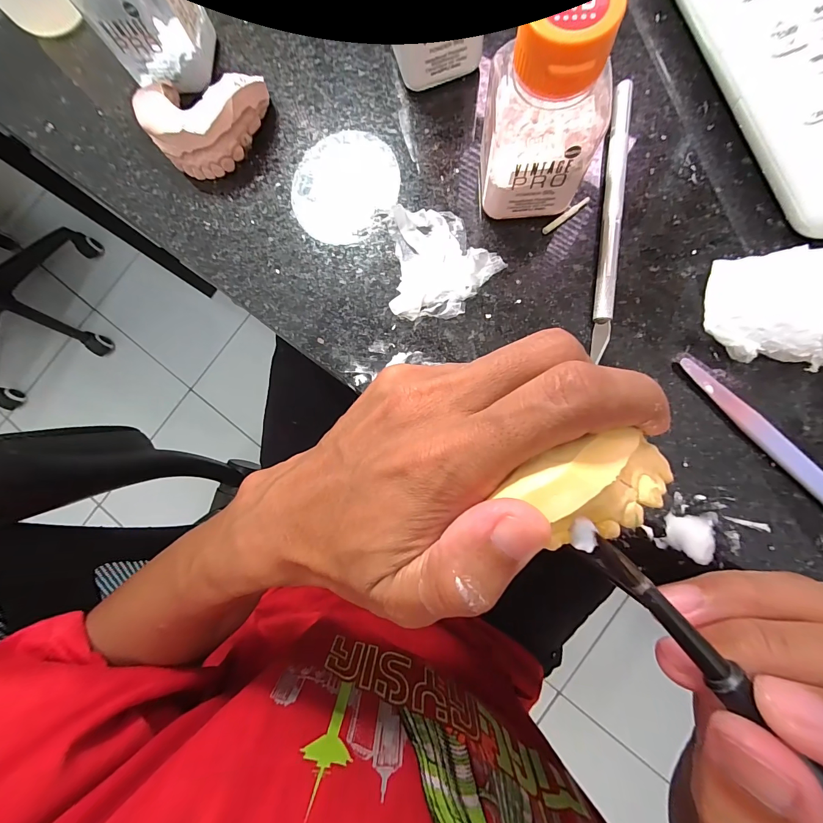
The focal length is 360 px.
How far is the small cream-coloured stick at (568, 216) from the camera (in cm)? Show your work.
Endpoints: (542, 234), (590, 197)
True span ≈ 2.8 cm
Span in the image = sqrt((590 - 542)^2 + (234 - 197)^2) = 61 px
Depth = focal length * true span / span in the image = 360 * 2.8 / 61 = 16.5 cm
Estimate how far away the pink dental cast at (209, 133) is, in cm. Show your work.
Endpoints: (132, 104), (269, 104)
True span ≈ 6.9 cm
Span in the image = 269 - 132 = 137 px
Depth = focal length * true span / span in the image = 360 * 6.9 / 137 = 18.1 cm
